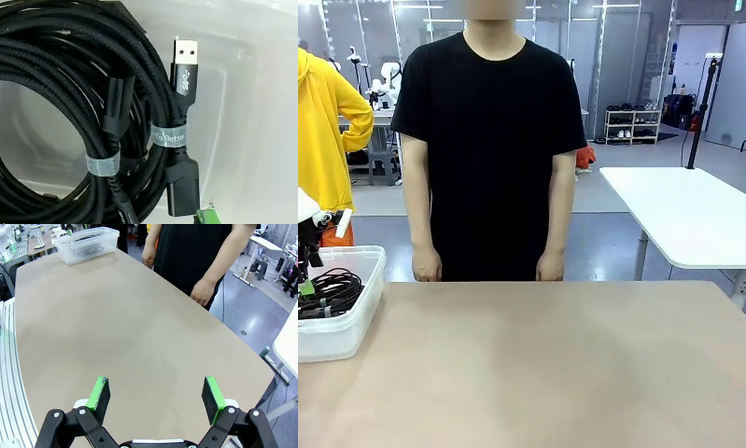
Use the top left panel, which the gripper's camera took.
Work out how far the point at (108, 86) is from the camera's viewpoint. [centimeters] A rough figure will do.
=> The point at (108, 86) sits about 19cm away.
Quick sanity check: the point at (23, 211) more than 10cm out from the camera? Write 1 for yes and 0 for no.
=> 1
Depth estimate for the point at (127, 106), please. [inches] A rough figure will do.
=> It's 8in away.
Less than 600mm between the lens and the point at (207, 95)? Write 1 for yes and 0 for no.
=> 1
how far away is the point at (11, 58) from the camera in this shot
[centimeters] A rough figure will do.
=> It's about 18cm away.
